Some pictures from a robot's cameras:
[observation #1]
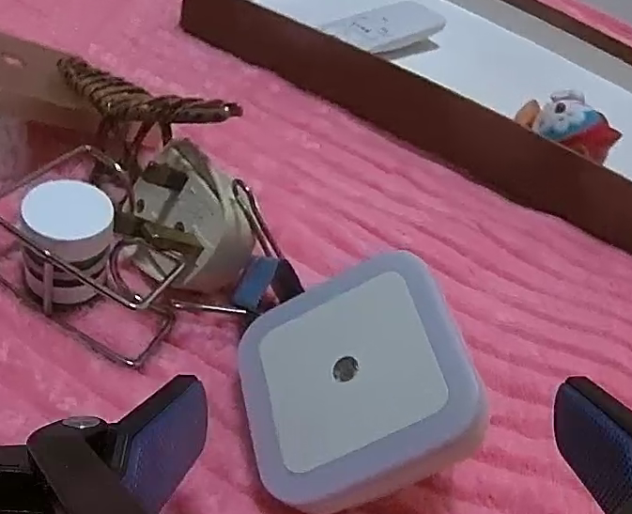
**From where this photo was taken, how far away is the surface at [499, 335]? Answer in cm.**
It's 26.8 cm away.

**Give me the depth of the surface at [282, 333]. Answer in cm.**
Its depth is about 20.4 cm.

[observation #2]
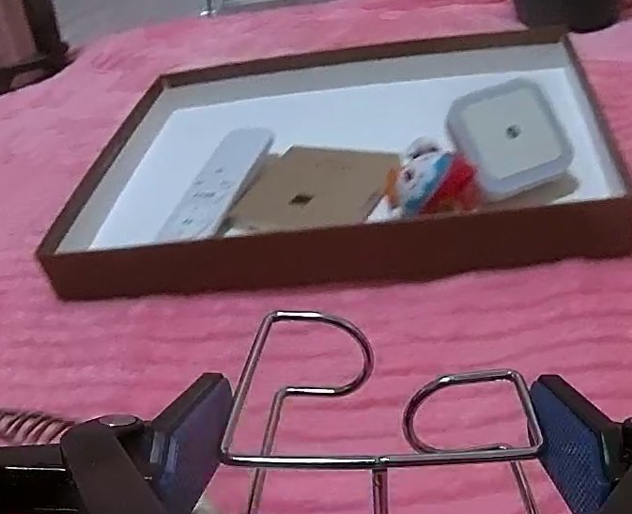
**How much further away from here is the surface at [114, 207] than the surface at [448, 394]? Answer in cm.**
It's 19.4 cm deeper.

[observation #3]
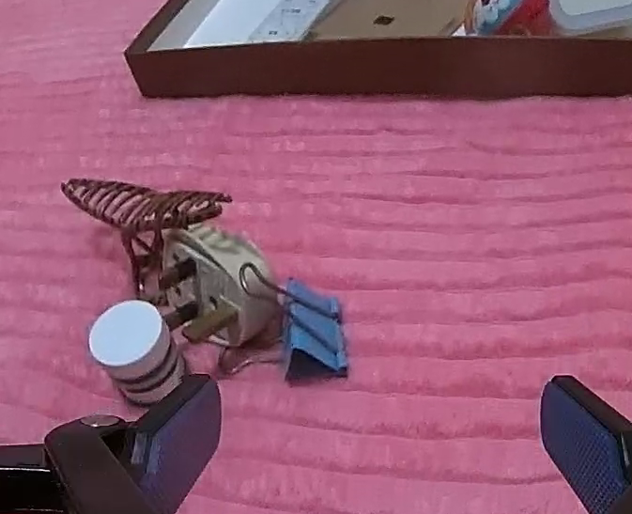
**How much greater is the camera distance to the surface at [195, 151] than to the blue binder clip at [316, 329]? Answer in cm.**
It's 11.9 cm deeper.

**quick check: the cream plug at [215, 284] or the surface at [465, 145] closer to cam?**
The cream plug at [215, 284].

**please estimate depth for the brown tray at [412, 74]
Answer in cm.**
Looks like 37.3 cm.

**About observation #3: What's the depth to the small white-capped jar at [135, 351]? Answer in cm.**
It's roughly 25.4 cm from the lens.

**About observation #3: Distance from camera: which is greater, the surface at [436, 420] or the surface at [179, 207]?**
The surface at [179, 207], it's more distant.

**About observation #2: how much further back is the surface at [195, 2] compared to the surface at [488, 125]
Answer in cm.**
I'd say 59.5 cm.

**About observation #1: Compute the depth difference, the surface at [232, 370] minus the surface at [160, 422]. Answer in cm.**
Roughly 11.2 cm farther from the camera.

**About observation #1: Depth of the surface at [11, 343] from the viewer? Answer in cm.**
The depth is 20.1 cm.

